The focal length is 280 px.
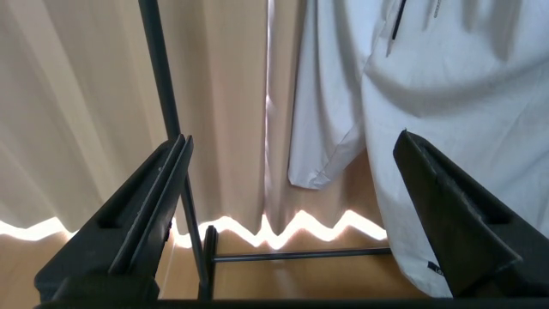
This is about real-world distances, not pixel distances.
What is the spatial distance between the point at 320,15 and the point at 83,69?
0.470 m

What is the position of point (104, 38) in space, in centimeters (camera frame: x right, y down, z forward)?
(-32.8, -22.2, 54.5)

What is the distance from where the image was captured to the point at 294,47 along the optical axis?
53.3 cm

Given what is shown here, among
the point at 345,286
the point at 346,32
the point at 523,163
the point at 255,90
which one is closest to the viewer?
the point at 523,163

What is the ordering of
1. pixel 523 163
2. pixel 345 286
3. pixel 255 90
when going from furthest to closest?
pixel 345 286 → pixel 255 90 → pixel 523 163

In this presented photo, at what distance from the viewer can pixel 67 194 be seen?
818mm

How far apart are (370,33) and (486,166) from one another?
0.251m

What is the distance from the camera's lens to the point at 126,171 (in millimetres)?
753

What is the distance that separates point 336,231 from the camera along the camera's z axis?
3.005 ft

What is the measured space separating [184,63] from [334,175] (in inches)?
16.92

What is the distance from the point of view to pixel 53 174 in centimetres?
76.5

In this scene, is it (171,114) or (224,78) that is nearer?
(171,114)

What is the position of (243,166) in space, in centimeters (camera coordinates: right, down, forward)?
(-7.8, 3.7, 75.3)

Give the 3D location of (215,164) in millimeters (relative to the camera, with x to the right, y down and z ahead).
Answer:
(-159, 35, 792)

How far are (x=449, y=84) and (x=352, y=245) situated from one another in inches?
25.76

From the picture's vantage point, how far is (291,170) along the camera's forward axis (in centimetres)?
72.7

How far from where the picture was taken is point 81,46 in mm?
534

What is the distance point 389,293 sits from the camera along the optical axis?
0.782 metres

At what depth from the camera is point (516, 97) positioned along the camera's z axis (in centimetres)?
31.6

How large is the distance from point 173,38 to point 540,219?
0.654 meters

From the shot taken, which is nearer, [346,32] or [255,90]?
[346,32]

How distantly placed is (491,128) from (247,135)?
0.476 meters

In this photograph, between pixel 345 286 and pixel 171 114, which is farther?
pixel 345 286
